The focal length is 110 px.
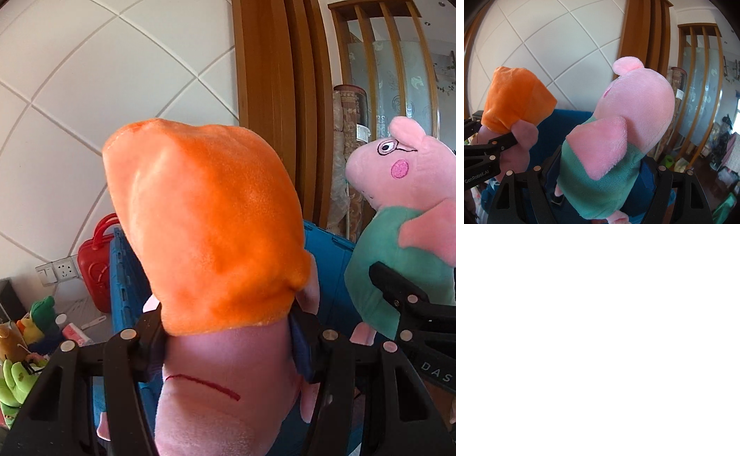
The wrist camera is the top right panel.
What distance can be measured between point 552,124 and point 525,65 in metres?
0.48

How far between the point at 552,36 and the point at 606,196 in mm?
848

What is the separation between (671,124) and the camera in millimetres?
952

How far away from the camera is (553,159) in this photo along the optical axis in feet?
0.27

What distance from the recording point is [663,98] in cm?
8.2

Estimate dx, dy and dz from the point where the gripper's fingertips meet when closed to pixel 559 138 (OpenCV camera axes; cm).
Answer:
(-24.1, 9.0, 45.8)

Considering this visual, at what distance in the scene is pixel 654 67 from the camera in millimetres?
690

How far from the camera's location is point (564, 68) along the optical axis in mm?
649

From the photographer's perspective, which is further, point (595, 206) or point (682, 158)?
point (682, 158)

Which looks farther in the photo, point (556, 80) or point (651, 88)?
point (556, 80)

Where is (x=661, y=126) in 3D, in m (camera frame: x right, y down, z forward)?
(0.055, 0.008, 0.085)

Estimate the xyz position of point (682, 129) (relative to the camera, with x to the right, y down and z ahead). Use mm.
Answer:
(991, 147, 1005)

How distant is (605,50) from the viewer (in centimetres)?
67.9

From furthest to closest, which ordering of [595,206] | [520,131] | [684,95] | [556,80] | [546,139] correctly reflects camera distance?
[684,95], [556,80], [546,139], [520,131], [595,206]

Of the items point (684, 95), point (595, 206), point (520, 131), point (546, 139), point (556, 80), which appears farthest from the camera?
point (684, 95)

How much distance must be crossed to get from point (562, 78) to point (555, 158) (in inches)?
27.64

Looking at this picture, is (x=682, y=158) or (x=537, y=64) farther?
(x=682, y=158)

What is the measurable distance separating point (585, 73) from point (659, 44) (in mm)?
667

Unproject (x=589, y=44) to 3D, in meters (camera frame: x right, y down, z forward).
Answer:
(-0.077, -0.522, 0.630)

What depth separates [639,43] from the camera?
1.961 ft

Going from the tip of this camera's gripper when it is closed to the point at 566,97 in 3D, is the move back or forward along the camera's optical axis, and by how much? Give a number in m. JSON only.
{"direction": "forward", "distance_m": 0.608}

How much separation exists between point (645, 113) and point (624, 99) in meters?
0.02

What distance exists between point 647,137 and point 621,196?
0.207 ft

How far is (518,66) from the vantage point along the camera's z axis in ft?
1.71

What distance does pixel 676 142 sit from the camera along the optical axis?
43.78 inches

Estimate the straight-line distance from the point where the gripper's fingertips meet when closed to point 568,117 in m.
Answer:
0.47

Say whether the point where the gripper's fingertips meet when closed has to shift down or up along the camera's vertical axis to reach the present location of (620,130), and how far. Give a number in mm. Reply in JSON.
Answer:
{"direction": "up", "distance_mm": 27}
